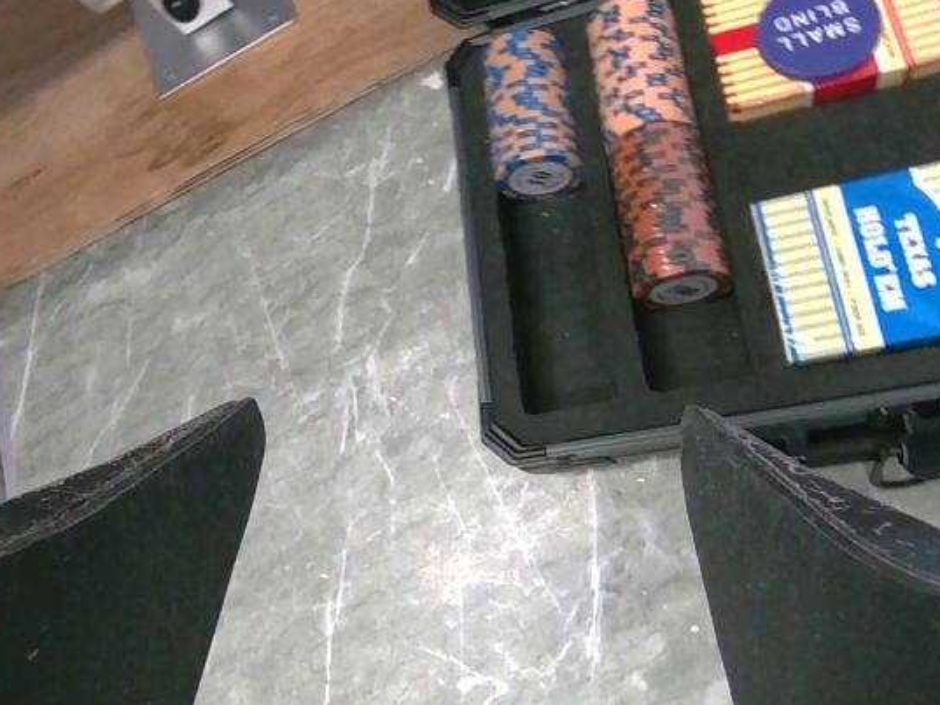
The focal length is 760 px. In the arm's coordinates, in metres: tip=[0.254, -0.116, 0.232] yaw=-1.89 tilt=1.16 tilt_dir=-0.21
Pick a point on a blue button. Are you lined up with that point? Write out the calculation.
Blue button: pixel (830, 23)
Where the gripper would land if lowered straight down: (604, 488)
Offset right in the picture: about 0.105 m
Offset up in the picture: about 0.178 m
Picture right, in the arm's axes = (cos(yaw), sin(yaw)) = (cos(-1.89), sin(-1.89)) = (-0.314, -0.949)
Picture up, in the arm's axes = (-sin(yaw), cos(yaw)) = (0.949, -0.314)
Move = offset right * picture right + offset up * picture up = 0.105 * (-0.314, -0.949) + 0.178 * (0.949, -0.314) = (0.136, -0.156) m
Target = tip + move = (0.254, -0.116) + (0.136, -0.156) = (0.390, -0.272) m
Distance to move = sqrt(0.136^2 + (-0.156)^2) = 0.207 m
Lined up (within 0.02 m)? 0.207 >= 0.02, so no
